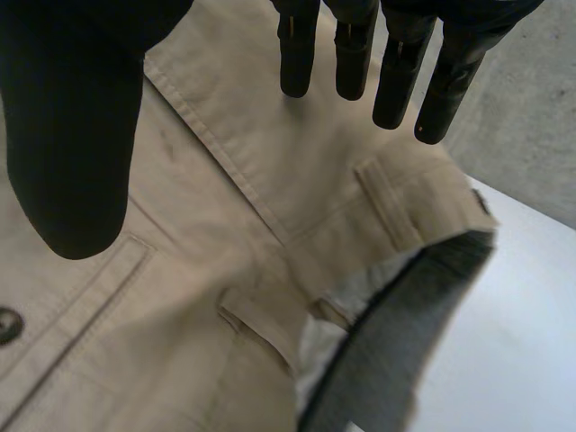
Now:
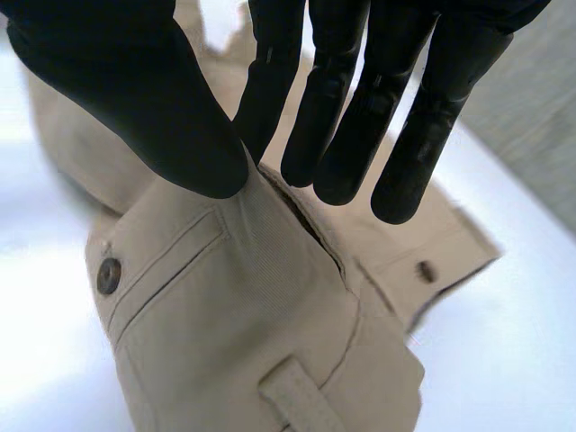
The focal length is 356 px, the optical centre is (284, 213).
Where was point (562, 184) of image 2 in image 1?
[519, 164]
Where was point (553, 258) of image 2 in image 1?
[548, 247]
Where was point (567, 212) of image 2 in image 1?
[537, 193]
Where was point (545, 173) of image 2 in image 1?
[498, 158]
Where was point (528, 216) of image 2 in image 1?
[500, 208]
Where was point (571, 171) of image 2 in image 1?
[523, 148]
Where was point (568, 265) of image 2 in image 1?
[567, 251]
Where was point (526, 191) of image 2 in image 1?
[486, 183]
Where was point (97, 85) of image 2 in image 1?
on the gripper
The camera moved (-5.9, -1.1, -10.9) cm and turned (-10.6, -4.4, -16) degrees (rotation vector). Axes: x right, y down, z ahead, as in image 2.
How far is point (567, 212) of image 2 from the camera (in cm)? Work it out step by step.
Match in image 1: (537, 193)
Lens distortion: small
Without the rotation = (537, 193) rotated by (10.6, 4.4, 16) degrees = (588, 204)
Parallax in x = 588 − 567 = 21 px
Pixels from centre = 588 − 284 = 304 px
Depth = (focal length × move right − pixels from centre × move ahead) ÷ parallax = (356 × (-5.9) − 304 × (-10.9)) ÷ 21 = (-2100.4 − (-3313.6)) ÷ 21 = 1213.2 ÷ 21 = 57.8 cm
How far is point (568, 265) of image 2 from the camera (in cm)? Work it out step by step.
Match in image 1: (567, 251)
Lens distortion: small
Without the rotation = (567, 251) rotated by (10.6, 4.4, 16) degrees = (593, 270)
Parallax in x = 593 − 568 = 25 px
Pixels from centre = 593 − 284 = 309 px
Depth = (focal length × move right − pixels from centre × move ahead) ÷ parallax = (356 × (-5.9) − 309 × (-10.9)) ÷ 25 = (-2100.4 − (-3368.1)) ÷ 25 = 1267.7 ÷ 25 = 50.7 cm
